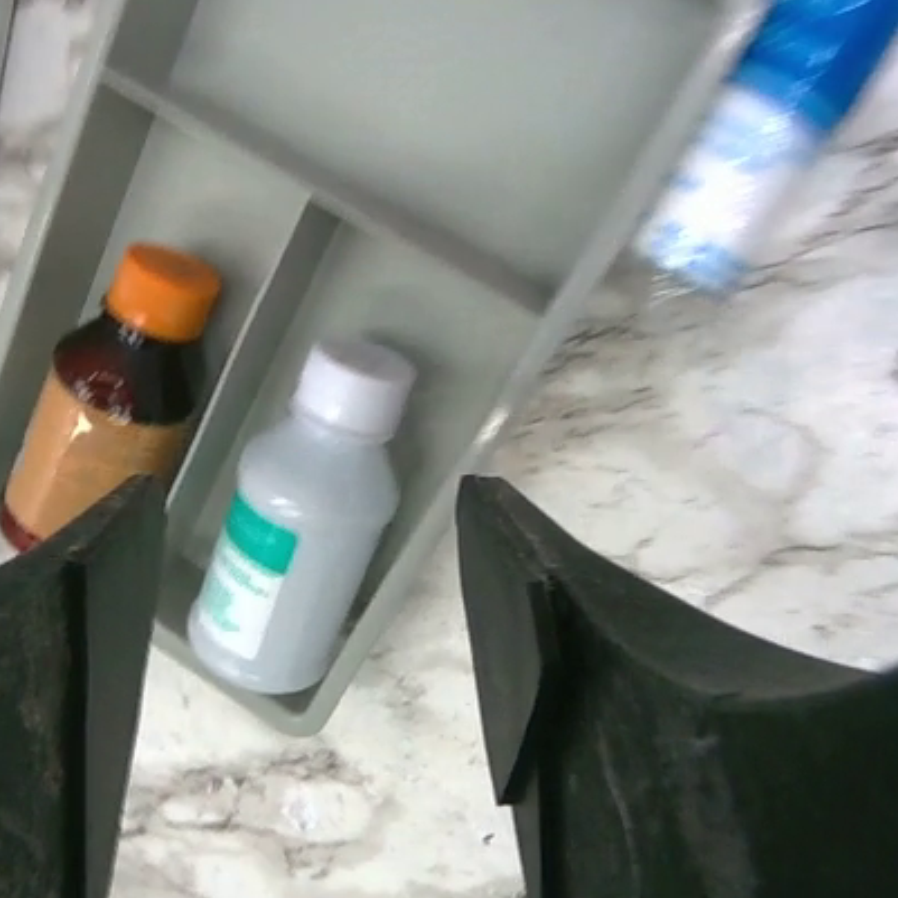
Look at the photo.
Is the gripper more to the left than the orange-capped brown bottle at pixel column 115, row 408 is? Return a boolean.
False
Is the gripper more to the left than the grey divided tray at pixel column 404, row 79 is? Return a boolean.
True
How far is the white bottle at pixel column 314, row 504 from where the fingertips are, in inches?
Roughly 3.3 in.
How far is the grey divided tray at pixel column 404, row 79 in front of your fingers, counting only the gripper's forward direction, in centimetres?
Roughly 13.3 cm.
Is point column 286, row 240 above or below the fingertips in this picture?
Above.
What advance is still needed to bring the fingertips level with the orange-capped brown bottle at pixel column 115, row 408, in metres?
Roughly 0.071 m.
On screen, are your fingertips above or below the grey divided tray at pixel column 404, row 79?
Below.
